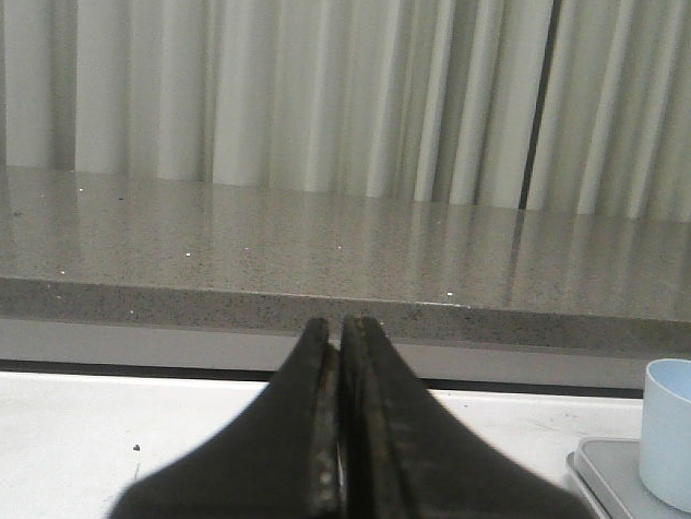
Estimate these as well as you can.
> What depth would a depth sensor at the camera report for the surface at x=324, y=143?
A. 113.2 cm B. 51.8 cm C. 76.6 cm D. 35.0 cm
A.
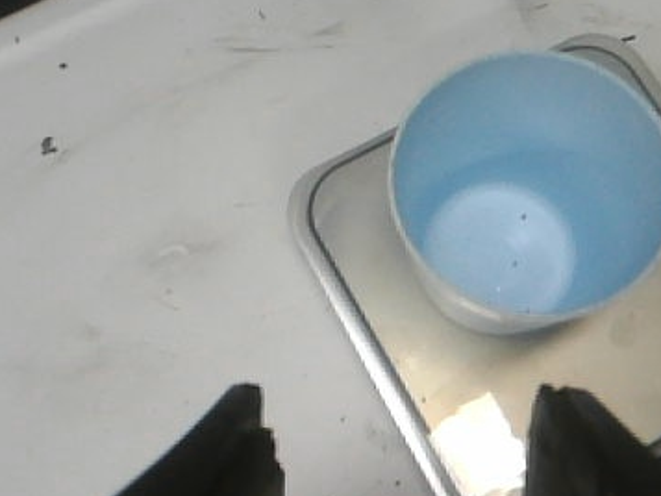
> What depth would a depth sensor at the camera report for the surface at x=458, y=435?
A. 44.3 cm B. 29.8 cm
B.
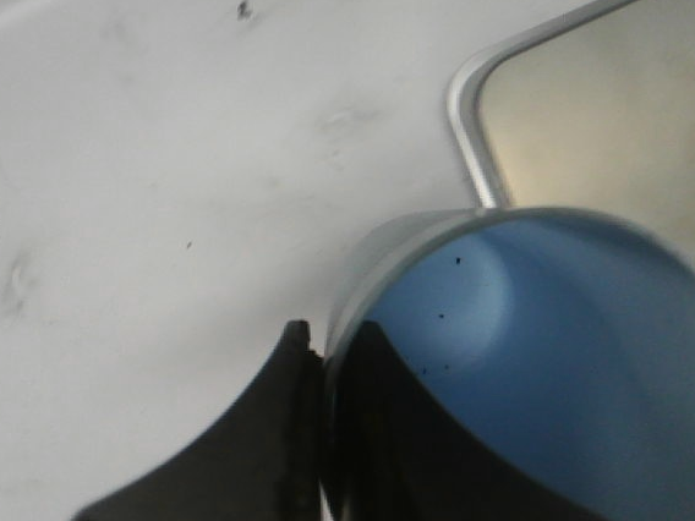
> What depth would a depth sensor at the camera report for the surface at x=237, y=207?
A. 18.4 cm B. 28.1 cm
B.
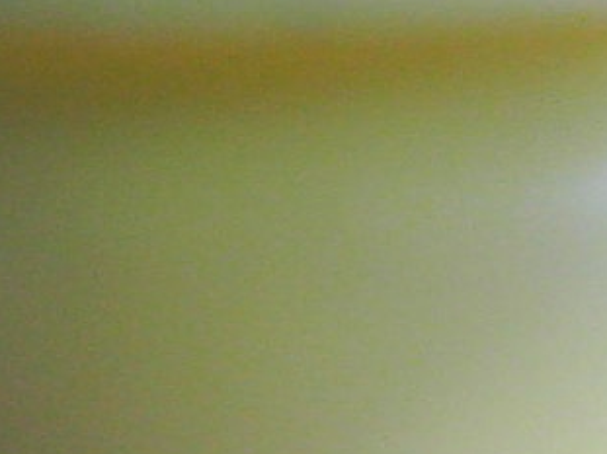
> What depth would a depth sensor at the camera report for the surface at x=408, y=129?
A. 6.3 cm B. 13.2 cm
B.
